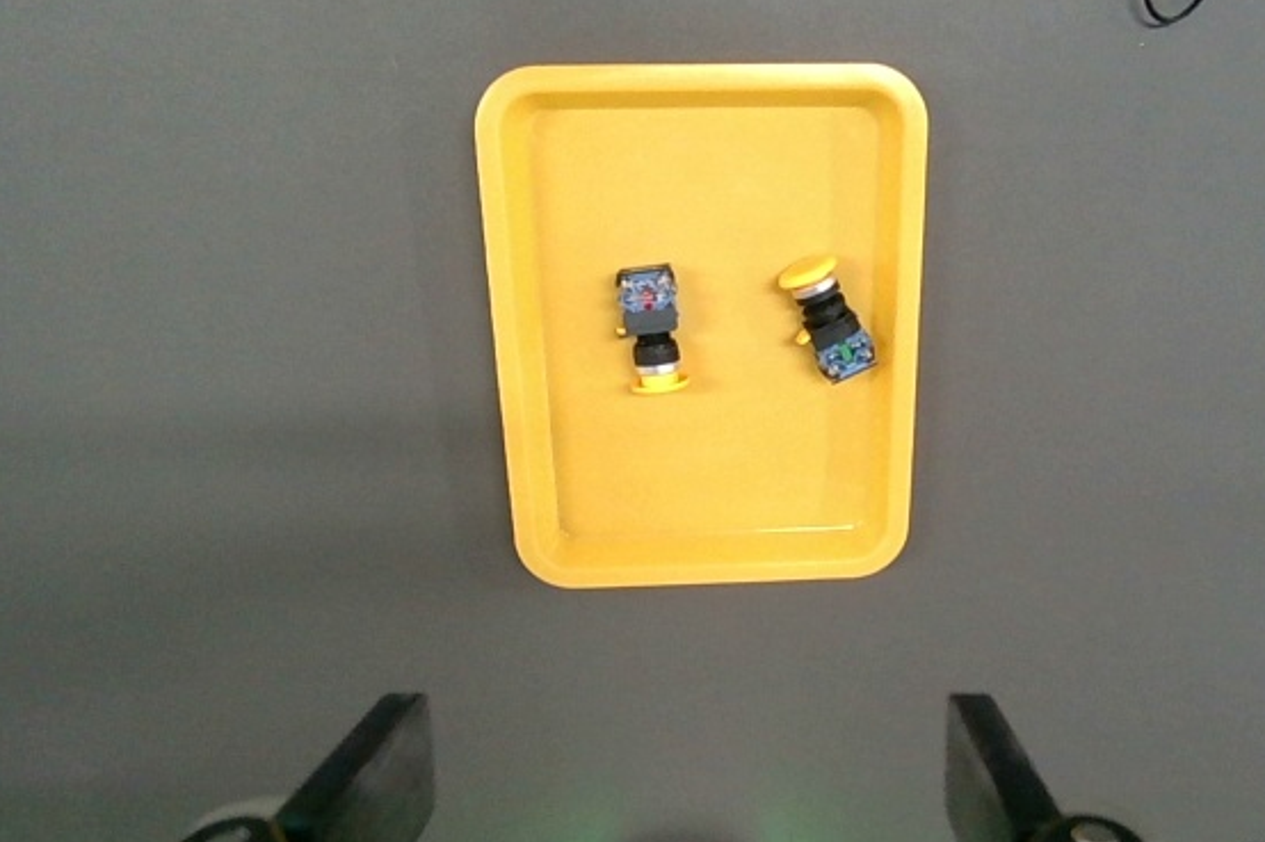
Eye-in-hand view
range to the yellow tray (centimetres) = 61
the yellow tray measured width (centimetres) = 27
